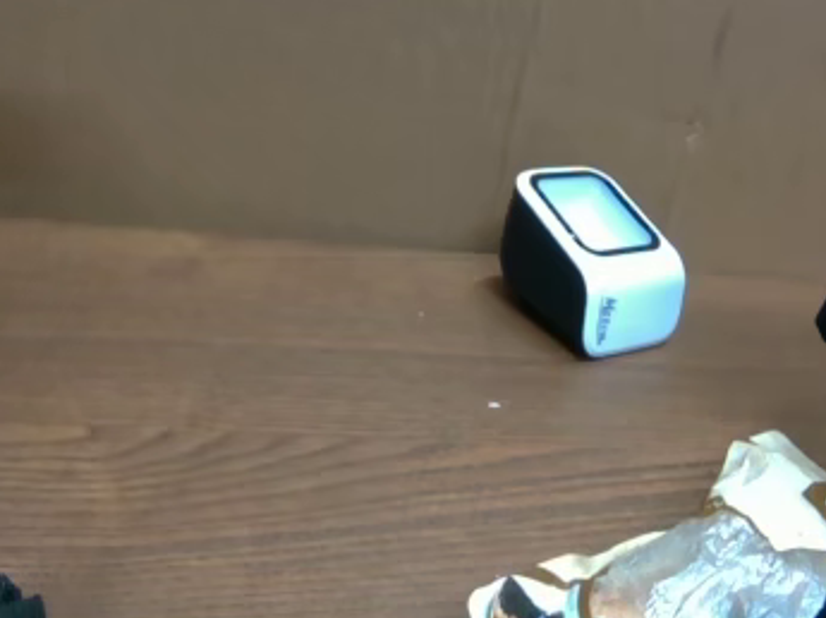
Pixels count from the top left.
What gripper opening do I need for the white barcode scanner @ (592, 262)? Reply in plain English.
A gripper closing on the white barcode scanner @ (592, 262) needs an opening of about 10.3 cm.
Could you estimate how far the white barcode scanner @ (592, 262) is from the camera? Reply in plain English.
Relative to the camera, the white barcode scanner @ (592, 262) sits at a depth of 49.3 cm.
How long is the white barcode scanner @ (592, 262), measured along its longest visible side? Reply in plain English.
Physically, the white barcode scanner @ (592, 262) is about 14.5 cm in length.
